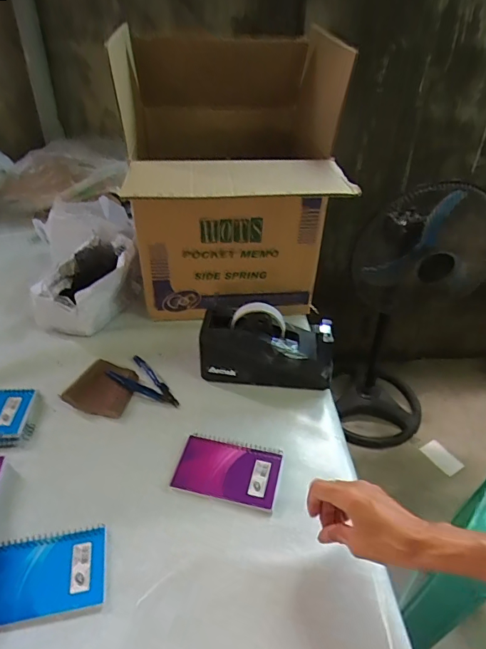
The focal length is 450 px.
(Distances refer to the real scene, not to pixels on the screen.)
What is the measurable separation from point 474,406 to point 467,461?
0.289 metres

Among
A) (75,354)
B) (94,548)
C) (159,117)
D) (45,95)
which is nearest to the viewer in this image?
(94,548)

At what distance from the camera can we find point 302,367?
671mm

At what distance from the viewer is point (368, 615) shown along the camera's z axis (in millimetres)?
444

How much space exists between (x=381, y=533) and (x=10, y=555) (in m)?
0.392

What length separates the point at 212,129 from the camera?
93.4 cm

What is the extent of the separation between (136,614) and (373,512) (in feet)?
0.848

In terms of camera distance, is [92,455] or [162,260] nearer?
[92,455]

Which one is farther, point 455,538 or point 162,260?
point 162,260

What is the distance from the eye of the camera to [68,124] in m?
1.457

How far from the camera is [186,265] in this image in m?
0.762

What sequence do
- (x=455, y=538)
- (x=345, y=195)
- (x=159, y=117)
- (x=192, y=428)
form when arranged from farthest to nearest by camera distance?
(x=159, y=117), (x=192, y=428), (x=345, y=195), (x=455, y=538)

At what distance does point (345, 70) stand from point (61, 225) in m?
0.572

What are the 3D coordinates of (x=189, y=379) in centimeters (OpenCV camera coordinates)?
(-8.5, 8.7, 70.9)

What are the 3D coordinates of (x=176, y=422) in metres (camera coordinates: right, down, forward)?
(-0.095, 0.140, 0.640)

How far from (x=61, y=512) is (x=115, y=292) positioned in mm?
365

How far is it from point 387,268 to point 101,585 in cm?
110.3

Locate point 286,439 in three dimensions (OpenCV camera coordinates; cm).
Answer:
(6.0, 15.8, 61.4)

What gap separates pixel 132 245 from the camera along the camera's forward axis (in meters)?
0.812

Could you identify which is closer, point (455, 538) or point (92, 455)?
point (455, 538)

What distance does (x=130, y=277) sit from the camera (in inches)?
33.32

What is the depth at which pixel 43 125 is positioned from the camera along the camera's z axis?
56.84 inches

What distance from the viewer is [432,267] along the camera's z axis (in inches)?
49.27
